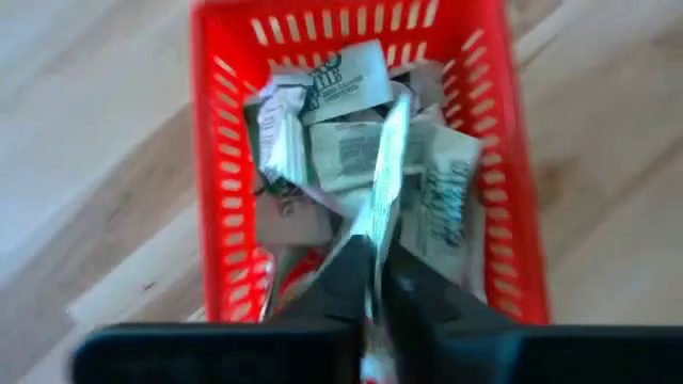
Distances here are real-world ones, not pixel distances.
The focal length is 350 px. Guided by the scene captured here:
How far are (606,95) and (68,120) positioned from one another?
285 millimetres

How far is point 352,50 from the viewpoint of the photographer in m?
0.14

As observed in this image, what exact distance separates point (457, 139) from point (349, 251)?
6.6 cm

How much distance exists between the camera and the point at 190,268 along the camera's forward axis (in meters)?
0.18

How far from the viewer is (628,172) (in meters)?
0.17

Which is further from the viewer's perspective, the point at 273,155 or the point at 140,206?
the point at 140,206

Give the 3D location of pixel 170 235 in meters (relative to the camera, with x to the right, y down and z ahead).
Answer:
(-0.090, 0.021, 0.179)

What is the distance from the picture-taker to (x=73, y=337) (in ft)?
0.58

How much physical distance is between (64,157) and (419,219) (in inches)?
7.47

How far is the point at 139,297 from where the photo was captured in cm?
17.6

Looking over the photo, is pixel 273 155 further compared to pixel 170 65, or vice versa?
pixel 170 65

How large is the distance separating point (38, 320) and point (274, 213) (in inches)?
5.84

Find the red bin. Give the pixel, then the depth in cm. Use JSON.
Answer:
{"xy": [223, 192], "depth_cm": 12.7}

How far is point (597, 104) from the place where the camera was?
0.575ft

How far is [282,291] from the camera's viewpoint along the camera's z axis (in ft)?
0.45

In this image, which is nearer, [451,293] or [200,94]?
[451,293]

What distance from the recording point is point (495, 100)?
0.413 ft

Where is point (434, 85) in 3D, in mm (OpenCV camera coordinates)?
(40, -49, 153)
